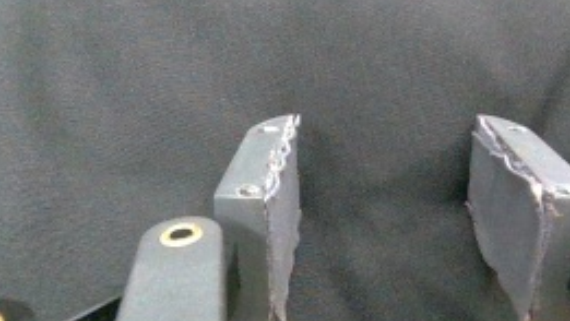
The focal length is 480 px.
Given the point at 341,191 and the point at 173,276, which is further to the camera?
the point at 341,191

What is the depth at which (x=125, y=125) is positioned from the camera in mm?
103

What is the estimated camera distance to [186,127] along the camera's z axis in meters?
0.101

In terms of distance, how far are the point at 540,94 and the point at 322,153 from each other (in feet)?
0.162

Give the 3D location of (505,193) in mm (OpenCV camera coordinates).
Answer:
(38, 6, 77)

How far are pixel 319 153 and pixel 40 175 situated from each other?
0.056 m

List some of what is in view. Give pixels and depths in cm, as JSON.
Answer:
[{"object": "cloth", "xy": [343, 29], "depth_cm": 10.2}]

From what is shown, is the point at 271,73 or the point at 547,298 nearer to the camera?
the point at 547,298

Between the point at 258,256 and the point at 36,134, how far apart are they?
60 mm

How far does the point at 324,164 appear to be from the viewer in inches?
3.87

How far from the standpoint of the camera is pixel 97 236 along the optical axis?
9.7 cm

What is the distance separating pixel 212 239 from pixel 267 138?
2.8 centimetres

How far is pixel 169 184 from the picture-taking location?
100 mm

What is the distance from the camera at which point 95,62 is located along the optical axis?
0.361 ft

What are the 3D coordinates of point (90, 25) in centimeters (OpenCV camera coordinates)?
(-4.6, -3.2, 11.7)

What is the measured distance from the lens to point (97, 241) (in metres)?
0.097

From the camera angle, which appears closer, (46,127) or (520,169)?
(520,169)

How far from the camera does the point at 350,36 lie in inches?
3.99
